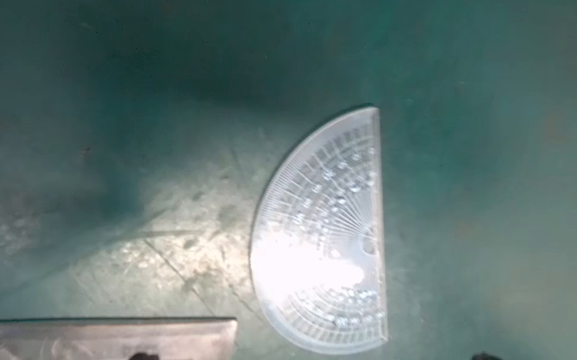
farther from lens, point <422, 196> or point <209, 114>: Point <422, 196>
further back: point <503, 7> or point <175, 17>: Point <503, 7>
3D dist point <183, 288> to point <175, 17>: 8.7 cm
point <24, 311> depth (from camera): 13.1 cm
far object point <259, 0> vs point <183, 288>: Point <183, 288>
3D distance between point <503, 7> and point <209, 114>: 12.3 cm
